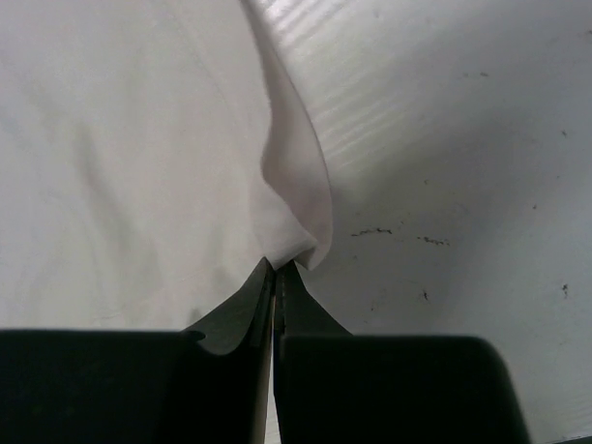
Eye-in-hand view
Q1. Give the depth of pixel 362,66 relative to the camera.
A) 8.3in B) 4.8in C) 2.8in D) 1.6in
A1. B) 4.8in

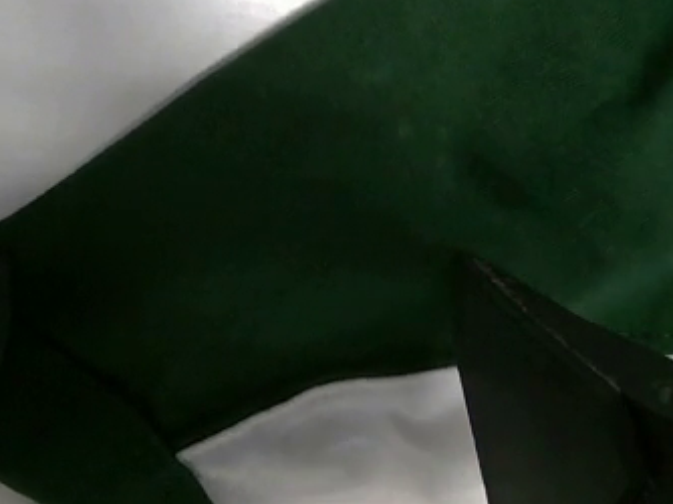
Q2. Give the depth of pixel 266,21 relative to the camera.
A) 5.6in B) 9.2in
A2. A) 5.6in

